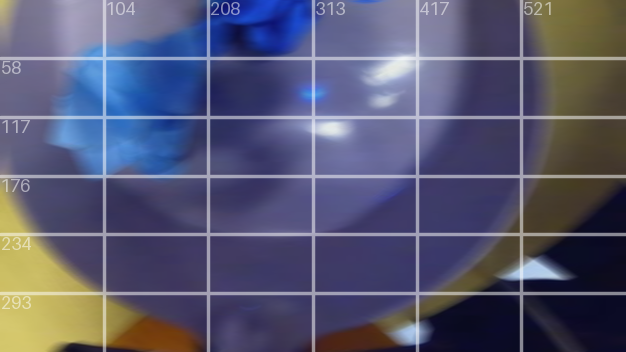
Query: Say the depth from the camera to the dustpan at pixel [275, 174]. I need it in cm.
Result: 13.6
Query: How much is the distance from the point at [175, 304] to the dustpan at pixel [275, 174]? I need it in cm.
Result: 6.9
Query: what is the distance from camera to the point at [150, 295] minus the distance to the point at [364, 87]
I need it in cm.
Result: -3.4
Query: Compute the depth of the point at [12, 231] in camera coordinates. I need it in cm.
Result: 13.4
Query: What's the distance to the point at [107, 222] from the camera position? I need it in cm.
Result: 11.3
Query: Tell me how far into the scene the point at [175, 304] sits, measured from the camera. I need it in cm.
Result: 10.2
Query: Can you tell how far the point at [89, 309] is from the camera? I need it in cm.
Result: 15.0
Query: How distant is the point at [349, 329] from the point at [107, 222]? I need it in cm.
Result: 9.9
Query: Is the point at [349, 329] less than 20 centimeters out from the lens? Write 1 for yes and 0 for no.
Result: 1
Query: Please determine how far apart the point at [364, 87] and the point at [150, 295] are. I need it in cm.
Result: 12.1
